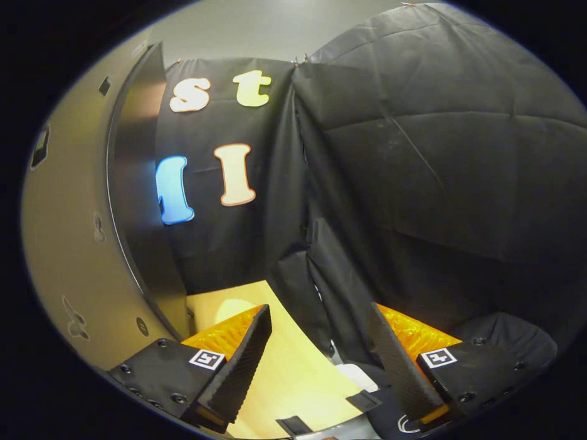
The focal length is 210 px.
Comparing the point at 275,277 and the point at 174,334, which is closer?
the point at 174,334

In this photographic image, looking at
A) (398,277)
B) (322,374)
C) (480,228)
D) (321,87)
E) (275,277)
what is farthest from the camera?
(275,277)

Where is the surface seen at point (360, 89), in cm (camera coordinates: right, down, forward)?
(20.8, -50.8, 52.0)

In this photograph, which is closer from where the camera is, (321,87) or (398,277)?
(398,277)

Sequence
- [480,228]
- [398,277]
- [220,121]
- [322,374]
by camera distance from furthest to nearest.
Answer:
[220,121] → [398,277] → [322,374] → [480,228]

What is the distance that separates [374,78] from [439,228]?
22.40 inches

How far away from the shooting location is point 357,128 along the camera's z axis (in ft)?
1.90

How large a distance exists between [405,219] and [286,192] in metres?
0.60

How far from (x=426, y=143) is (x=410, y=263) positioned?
0.42m

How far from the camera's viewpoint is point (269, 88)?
89.1 centimetres

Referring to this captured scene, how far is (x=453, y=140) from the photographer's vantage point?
316 millimetres

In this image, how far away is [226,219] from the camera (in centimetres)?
89.6

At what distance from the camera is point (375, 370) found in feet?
2.74

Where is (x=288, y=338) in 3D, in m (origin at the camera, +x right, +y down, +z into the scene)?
(-0.030, 0.436, 0.551)

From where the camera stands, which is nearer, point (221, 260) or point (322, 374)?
point (322, 374)

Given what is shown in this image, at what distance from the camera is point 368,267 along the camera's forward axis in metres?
0.74

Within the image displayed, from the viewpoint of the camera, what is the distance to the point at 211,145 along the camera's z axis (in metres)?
0.81

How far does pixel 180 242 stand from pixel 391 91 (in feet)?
3.31

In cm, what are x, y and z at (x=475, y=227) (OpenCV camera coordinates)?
(42.5, 1.7, 32.7)

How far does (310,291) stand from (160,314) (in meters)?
0.84

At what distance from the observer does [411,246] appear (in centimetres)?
53.2

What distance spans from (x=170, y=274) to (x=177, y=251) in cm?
31.1

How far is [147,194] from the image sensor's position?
1.376 feet
